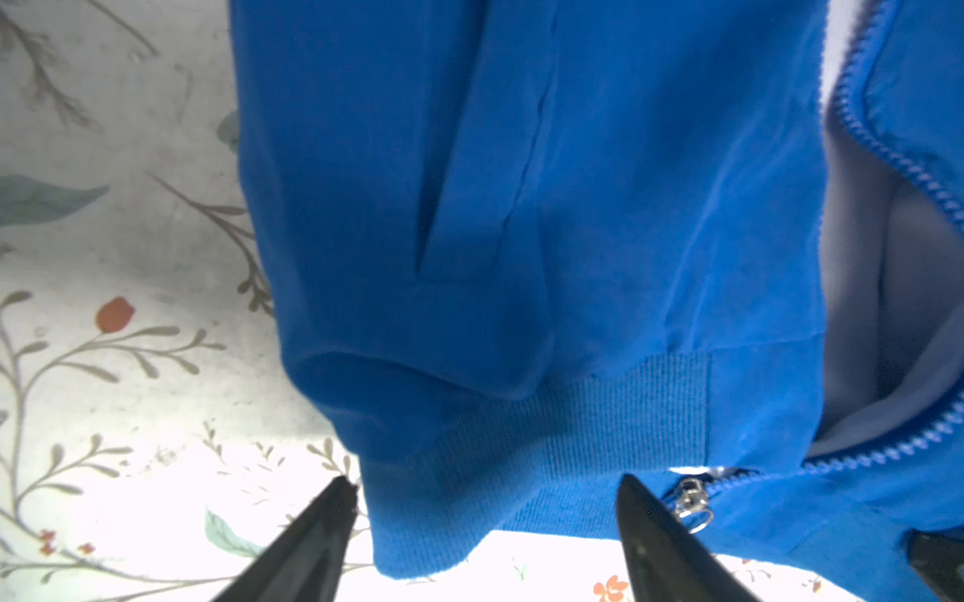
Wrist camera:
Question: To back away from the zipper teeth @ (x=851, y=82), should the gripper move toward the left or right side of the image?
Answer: Left

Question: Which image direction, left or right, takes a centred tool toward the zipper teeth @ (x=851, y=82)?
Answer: Right

